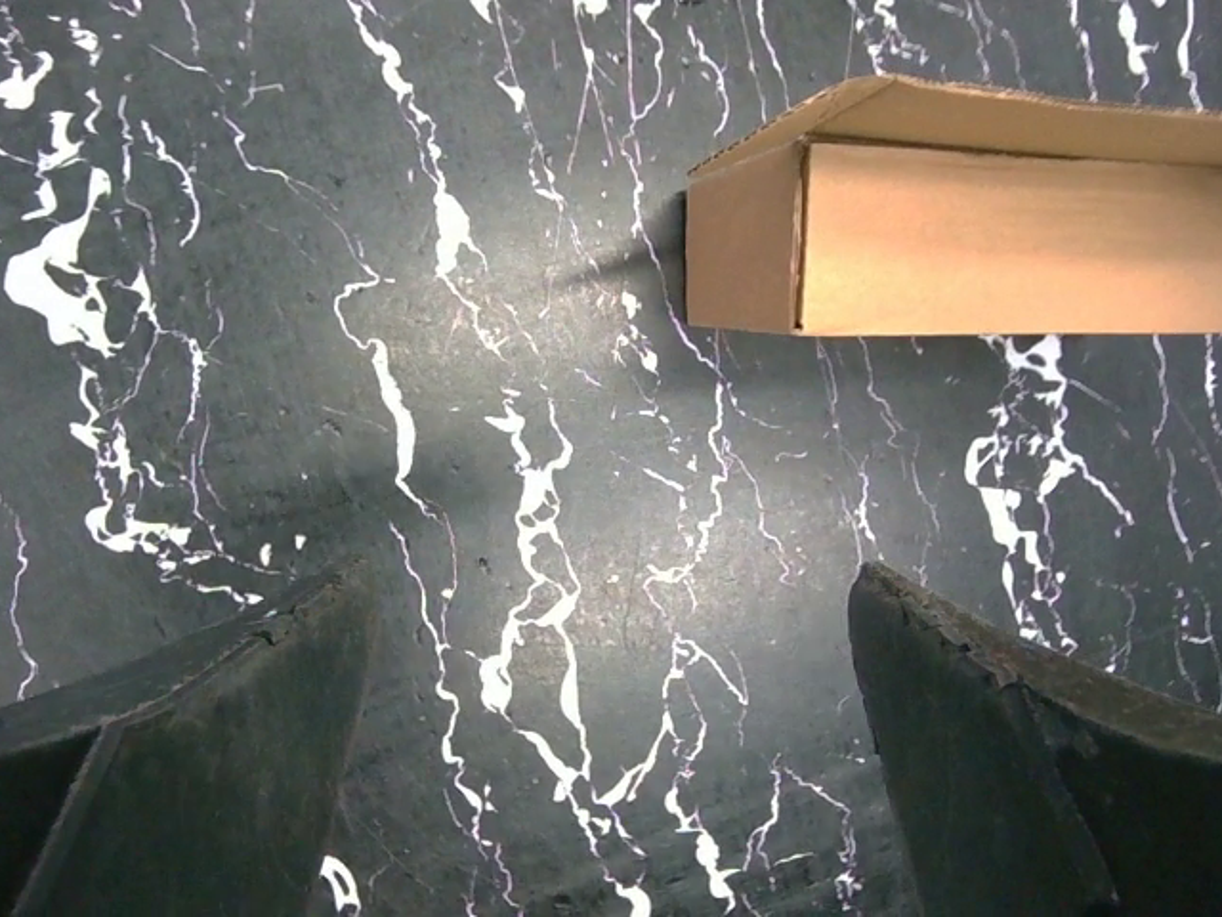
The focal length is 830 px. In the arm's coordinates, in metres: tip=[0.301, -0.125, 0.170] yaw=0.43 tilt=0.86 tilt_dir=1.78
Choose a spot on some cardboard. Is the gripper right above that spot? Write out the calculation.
Cardboard: at (928, 209)
Where the gripper would land: (509, 496)
Gap right in the picture ~ 0.104 m
Gap up in the picture ~ 0.086 m
Picture right, in the arm's axes = (cos(yaw), sin(yaw)) = (cos(0.43), sin(0.43)) = (0.909, 0.417)
Picture up, in the arm's axes = (-sin(yaw), cos(yaw)) = (-0.417, 0.909)
Move = gap right * picture right + gap up * picture up = 0.104 * (0.909, 0.417) + 0.086 * (-0.417, 0.909) = (0.059, 0.122) m
New position = tip + move = (0.301, -0.125) + (0.059, 0.122) = (0.360, -0.003) m
Distance to move = sqrt(0.059**2 + 0.122**2) = 0.136 m
Lined up (within 0.02 m)? 0.136 >= 0.02, so no
